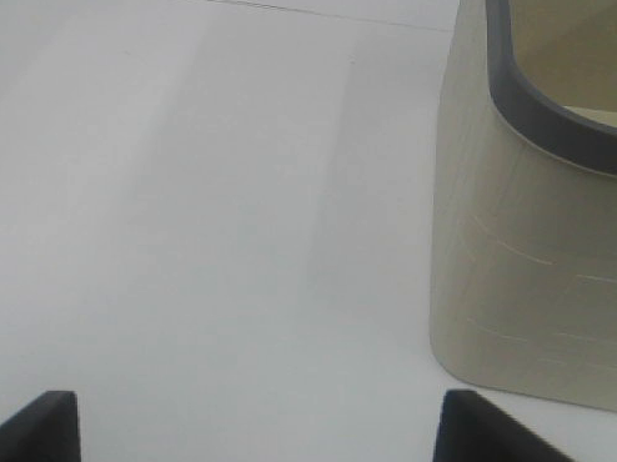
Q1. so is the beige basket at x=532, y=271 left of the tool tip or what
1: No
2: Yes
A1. 1

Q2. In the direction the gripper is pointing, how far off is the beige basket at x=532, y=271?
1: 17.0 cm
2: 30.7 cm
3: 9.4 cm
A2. 1

